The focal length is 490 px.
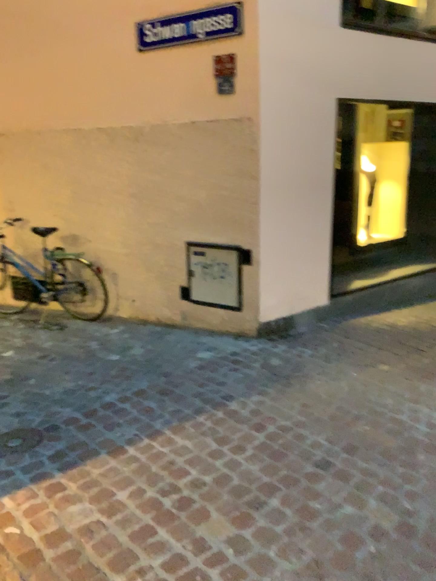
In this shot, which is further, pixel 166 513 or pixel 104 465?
pixel 104 465

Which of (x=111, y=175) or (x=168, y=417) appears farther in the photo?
(x=111, y=175)

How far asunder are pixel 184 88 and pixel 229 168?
714 millimetres

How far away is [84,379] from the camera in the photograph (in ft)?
10.8

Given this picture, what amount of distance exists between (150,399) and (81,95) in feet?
9.35

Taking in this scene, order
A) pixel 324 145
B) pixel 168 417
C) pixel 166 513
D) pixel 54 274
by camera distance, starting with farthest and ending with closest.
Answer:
pixel 54 274 → pixel 324 145 → pixel 168 417 → pixel 166 513

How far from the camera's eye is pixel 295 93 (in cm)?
360

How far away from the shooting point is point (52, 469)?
7.39 feet

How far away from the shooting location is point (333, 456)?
2.34 meters

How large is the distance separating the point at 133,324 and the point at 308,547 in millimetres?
3013

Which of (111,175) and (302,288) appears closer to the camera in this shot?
(302,288)

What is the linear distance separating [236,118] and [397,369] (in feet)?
7.02

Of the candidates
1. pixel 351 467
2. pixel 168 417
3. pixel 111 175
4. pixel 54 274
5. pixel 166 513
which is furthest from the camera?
pixel 54 274

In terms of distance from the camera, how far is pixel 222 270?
3955 mm

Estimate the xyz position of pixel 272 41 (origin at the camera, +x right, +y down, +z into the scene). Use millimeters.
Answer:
(387, -1698, 3389)

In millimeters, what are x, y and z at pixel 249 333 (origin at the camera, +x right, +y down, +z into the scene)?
(266, 402, 3945)

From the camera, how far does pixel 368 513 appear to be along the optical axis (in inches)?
76.9

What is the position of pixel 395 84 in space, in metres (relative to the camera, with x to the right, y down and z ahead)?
(1.53, -1.72, 4.16)

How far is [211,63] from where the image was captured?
357 cm

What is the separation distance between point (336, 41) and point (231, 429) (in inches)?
117

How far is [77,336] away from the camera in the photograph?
4.31 m

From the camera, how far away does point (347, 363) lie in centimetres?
345

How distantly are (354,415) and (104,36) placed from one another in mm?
3514
